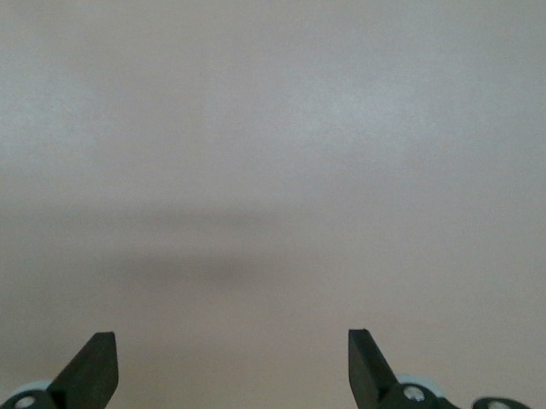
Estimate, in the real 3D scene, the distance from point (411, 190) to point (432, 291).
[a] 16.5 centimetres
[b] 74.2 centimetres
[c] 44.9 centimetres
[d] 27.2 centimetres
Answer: a
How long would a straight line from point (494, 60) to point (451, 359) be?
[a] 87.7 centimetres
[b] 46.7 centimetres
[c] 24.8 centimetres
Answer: b
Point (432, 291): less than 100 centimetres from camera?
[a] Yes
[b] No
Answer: a
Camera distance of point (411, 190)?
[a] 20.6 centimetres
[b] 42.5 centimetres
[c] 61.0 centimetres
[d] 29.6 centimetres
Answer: c
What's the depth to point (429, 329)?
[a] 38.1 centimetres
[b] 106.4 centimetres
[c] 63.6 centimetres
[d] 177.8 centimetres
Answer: c
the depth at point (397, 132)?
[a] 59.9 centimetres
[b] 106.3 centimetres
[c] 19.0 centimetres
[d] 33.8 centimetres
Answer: a
